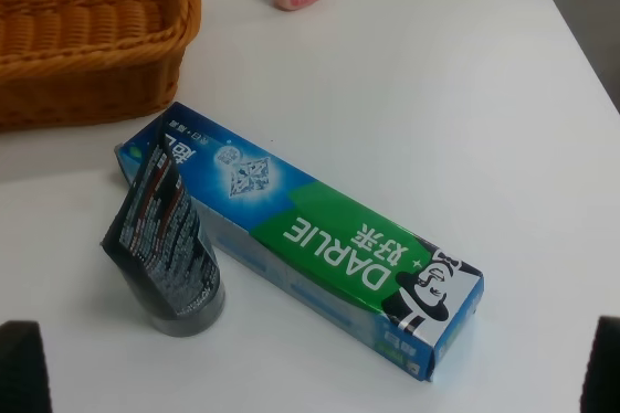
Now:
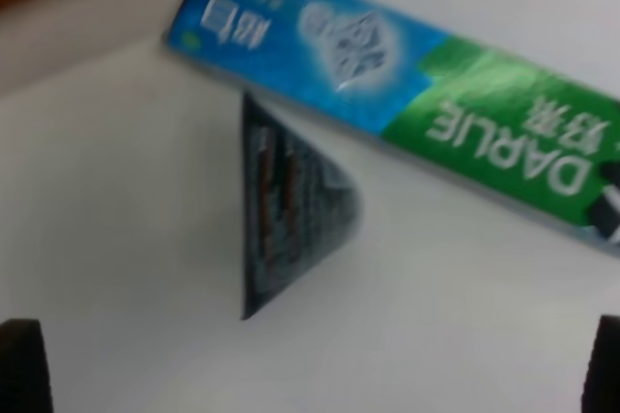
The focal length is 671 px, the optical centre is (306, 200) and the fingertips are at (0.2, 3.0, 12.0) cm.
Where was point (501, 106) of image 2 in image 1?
[337, 226]
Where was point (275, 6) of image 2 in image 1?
[203, 143]
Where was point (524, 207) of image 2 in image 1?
[343, 300]
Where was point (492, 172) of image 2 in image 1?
[324, 267]
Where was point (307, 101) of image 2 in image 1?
[205, 200]
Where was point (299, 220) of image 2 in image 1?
[169, 236]
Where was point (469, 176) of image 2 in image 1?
[307, 268]
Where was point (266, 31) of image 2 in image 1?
[191, 156]
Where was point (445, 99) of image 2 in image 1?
[301, 216]
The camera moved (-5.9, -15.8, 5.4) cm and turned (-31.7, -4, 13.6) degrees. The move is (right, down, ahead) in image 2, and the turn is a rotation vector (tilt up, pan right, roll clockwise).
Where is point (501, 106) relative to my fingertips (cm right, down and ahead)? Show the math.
In image 1: (337, 226)
Lens distortion: small
Without the rotation = (337, 226) rotated by (31.7, 4, -13.6) degrees = (350, -193)
Disparity in y = -193 - 106 = -299 px
Pixels from centre = -193 - 200 = -393 px
Depth = (focal length * move down - pixels from centre * move ahead) / disparity = (671 * (-15.8) - (-393) * 5.4) / (-299) = (-10601.8 - (-2122.2)) / (-299) = -8479.6 / (-299) = 28.4 cm
Right of the camera = (x - centre x) * depth / focal length = (501 - 306) * 28.4 / 671 = 8.3 cm
Down from the camera = (y - centre y) * depth / focal length = (106 - 200) * 28.4 / 671 = -4.0 cm
From the fingertips = (right, down, depth) - fingertips = (8.3, -4.0, 28.4) - (0.2, 3.0, 12.0) = (8.1, -7.0, 16.4) cm
Is that point where the fingertips would close? no
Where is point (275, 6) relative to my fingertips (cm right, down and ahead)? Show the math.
In image 1: (203, 143)
Lens distortion: small
Without the rotation = (203, 143) rotated by (31.7, 4, -13.6) degrees = (170, -261)
Disparity in y = -261 - 6 = -267 px
Pixels from centre = -261 - 200 = -461 px
Depth = (focal length * move down - pixels from centre * move ahead) / disparity = (671 * (-15.8) - (-461) * 5.4) / (-267) = (-10601.8 - (-2489.4)) / (-267) = -8112.4 / (-267) = 30.4 cm
Right of the camera = (x - centre x) * depth / focal length = (275 - 306) * 30.4 / 671 = -1.4 cm
Down from the camera = (y - centre y) * depth / focal length = (6 - 200) * 30.4 / 671 = -8.8 cm
From the fingertips = (right, down, depth) - fingertips = (-1.4, -8.8, 30.4) - (0.2, 3.0, 12.0) = (-1.6, -11.8, 18.4) cm
Is that point where the fingertips would close? no
